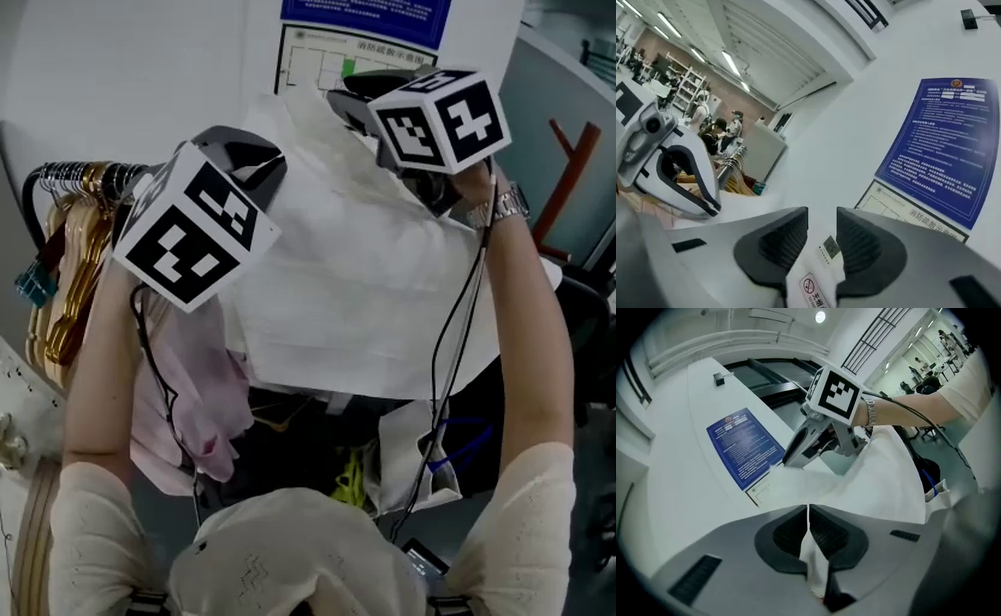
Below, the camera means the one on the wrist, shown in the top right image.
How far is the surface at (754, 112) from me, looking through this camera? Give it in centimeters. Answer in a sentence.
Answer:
The surface at (754, 112) sits 545.5 cm from the camera.
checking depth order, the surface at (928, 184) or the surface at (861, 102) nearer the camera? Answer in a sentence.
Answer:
Of the surface at (928, 184) and the surface at (861, 102), nearest the camera position is the surface at (928, 184).
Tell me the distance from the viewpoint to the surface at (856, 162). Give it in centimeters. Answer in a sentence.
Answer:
The surface at (856, 162) has a depth from the camera of 44.3 cm.
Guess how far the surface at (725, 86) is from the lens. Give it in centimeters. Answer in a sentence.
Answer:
Seen from the camera, the surface at (725, 86) lies at a depth of 453.5 cm.
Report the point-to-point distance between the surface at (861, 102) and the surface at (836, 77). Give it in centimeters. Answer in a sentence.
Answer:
The surface at (861, 102) and the surface at (836, 77) sit about 55.1 cm from each other.
